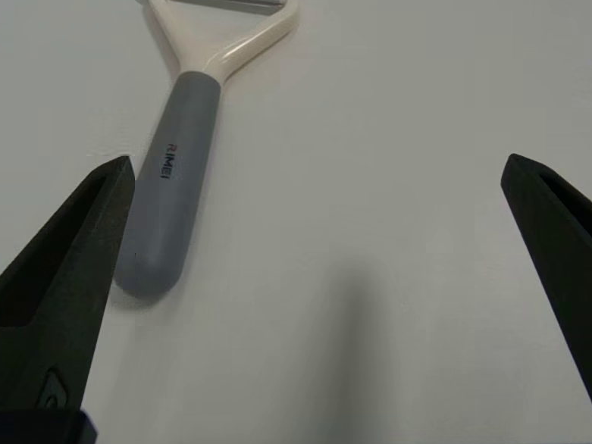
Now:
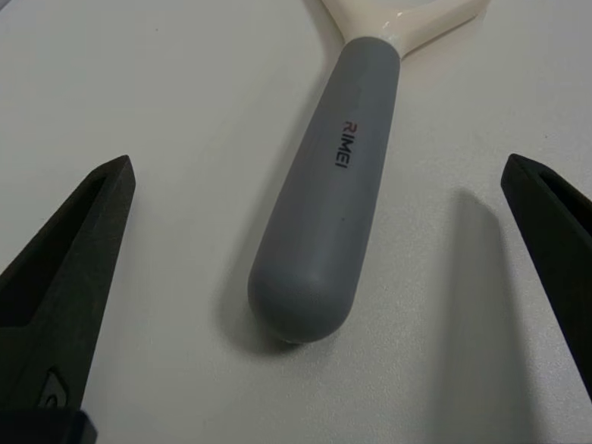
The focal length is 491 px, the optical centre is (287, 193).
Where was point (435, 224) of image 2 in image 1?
[253, 203]
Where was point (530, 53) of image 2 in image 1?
[328, 59]
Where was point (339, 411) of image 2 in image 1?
[188, 339]
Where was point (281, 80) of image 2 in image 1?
[138, 107]
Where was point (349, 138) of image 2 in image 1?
[170, 156]
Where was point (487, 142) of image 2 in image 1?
[292, 136]
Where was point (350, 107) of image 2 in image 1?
[174, 132]
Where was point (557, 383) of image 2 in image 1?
[333, 300]
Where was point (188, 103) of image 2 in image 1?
[68, 135]
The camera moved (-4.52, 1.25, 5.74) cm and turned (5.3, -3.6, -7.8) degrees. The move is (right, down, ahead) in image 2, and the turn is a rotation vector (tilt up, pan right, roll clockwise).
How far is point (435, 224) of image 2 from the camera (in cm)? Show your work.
Match in image 1: (253, 203)
Lens distortion: small
Without the rotation = (253, 203) rotated by (-5.3, 3.6, 7.8) degrees = (280, 246)
Shift in x = 280 − 435 = -155 px
Pixels from centre = 280 − 287 = -7 px
Depth = (focal length × move right − pixels from centre × move ahead) / shift = (491 × (-4.52) − (-7) × 5.74) / (-155) = (-2219.32 − (-40.18)) / (-155) = -2179.14 / (-155) = 14.1 cm
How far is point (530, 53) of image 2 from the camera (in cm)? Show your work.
Match in image 1: (328, 59)
Lens distortion: small
Without the rotation = (328, 59) rotated by (-5.3, 3.6, 7.8) degrees = (373, 114)
Shift in x = 373 − 530 = -157 px
Pixels from centre = 373 − 287 = 86 px
Depth = (focal length × move right − pixels from centre × move ahead) / shift = (491 × (-4.52) − 86 × 5.74) / (-157) = (-2219.32 − 493.64) / (-157) = -2712.96 / (-157) = 17.3 cm
